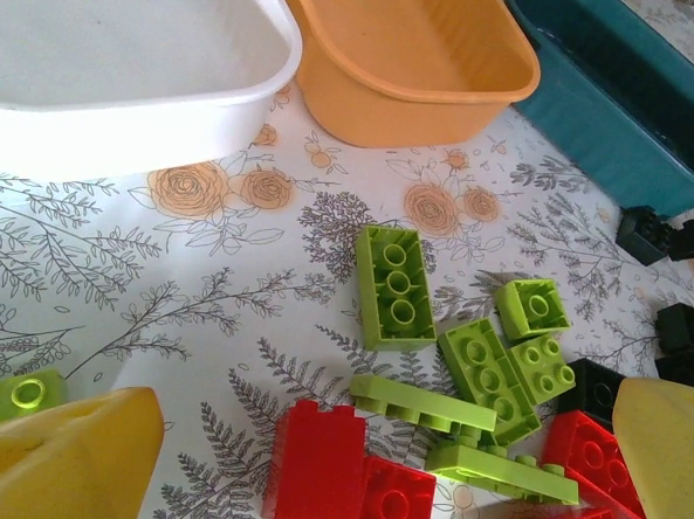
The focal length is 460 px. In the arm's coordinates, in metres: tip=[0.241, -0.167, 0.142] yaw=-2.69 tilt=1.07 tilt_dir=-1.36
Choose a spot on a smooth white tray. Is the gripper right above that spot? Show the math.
Smooth white tray: at (144, 63)
Where the gripper would land: (286, 462)
Error right in the picture ≈ -0.101 m
Error up in the picture ≈ 0.210 m
Picture right, in the arm's axes = (cos(yaw), sin(yaw)) = (cos(-2.69), sin(-2.69)) = (-0.900, -0.436)
Picture up, in the arm's axes = (-sin(yaw), cos(yaw)) = (0.436, -0.900)
Move = error right × picture right + error up × picture up = -0.101 × (-0.900, -0.436) + 0.210 × (0.436, -0.900) = (0.182, -0.145) m
Target = tip + move = (0.241, -0.167) + (0.182, -0.145) = (0.423, -0.312) m
Length of the move = √(0.182² + (-0.145)²) = 0.233 m
Lined up (within 0.02 m)? 0.233 ≥ 0.02, so no
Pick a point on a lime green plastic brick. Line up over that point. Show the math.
Lime green plastic brick: at (480, 366)
Where the gripper would land: (286, 462)
Error right in the picture ≈ 0.105 m
Error up in the picture ≈ 0.054 m
Picture right, in the arm's axes = (cos(yaw), sin(yaw)) = (cos(-2.69), sin(-2.69)) = (-0.900, -0.436)
Picture up, in the arm's axes = (-sin(yaw), cos(yaw)) = (0.436, -0.900)
Move = error right × picture right + error up × picture up = 0.105 × (-0.900, -0.436) + 0.054 × (0.436, -0.900) = (-0.071, -0.094) m
Target = tip + move = (0.241, -0.167) + (-0.071, -0.094) = (0.170, -0.261) m
Length of the move = √((-0.071)² + (-0.094)²) = 0.118 m
Lined up before the move (within 0.02 m)? 0.118 ≥ 0.02, so no
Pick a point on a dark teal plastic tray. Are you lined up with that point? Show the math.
Dark teal plastic tray: at (672, 159)
Where the gripper would land: (286, 462)
Error right in the picture ≈ 0.248 m
Error up in the picture ≈ 0.198 m
Picture right, in the arm's axes = (cos(yaw), sin(yaw)) = (cos(-2.69), sin(-2.69)) = (-0.900, -0.436)
Picture up, in the arm's axes = (-sin(yaw), cos(yaw)) = (0.436, -0.900)
Move = error right × picture right + error up × picture up = 0.248 × (-0.900, -0.436) + 0.198 × (0.436, -0.900) = (-0.137, -0.286) m
Target = tip + move = (0.241, -0.167) + (-0.137, -0.286) = (0.104, -0.453) m
Length of the move = √((-0.137)² + (-0.286)²) = 0.317 m
Lined up (within 0.02 m)? 0.317 ≥ 0.02, so no
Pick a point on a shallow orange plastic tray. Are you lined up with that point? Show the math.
Shallow orange plastic tray: at (417, 54)
Where the gripper would land: (286, 462)
Error right in the picture ≈ 0.080 m
Error up in the picture ≈ 0.304 m
Picture right, in the arm's axes = (cos(yaw), sin(yaw)) = (cos(-2.69), sin(-2.69)) = (-0.900, -0.436)
Picture up, in the arm's axes = (-sin(yaw), cos(yaw)) = (0.436, -0.900)
Move = error right × picture right + error up × picture up = 0.080 × (-0.900, -0.436) + 0.304 × (0.436, -0.900) = (0.061, -0.308) m
Target = tip + move = (0.241, -0.167) + (0.061, -0.308) = (0.302, -0.475) m
Length of the move = √(0.061² + (-0.308)²) = 0.314 m
Lined up (within 0.02 m)? 0.314 ≥ 0.02, so no
